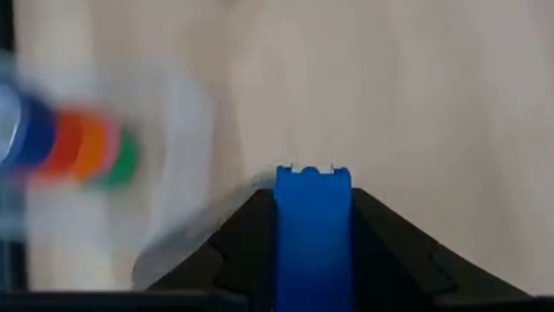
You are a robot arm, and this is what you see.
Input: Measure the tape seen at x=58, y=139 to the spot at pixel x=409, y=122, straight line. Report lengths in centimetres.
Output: 25.2 cm
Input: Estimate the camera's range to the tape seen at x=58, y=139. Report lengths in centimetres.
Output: 29.3 cm
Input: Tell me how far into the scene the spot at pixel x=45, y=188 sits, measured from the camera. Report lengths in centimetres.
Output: 41.8 cm
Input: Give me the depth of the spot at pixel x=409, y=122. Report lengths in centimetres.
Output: 32.1 cm
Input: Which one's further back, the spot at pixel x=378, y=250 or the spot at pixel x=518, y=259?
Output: the spot at pixel x=518, y=259
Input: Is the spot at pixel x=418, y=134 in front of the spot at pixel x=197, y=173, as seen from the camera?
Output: yes
